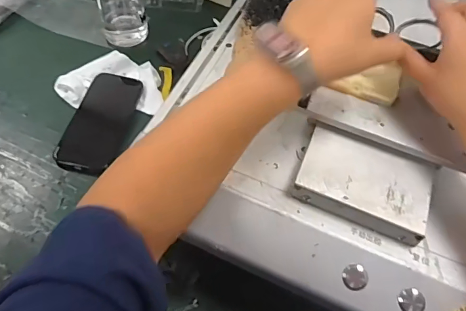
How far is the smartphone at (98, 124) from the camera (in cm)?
60.8
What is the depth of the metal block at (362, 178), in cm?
39.1
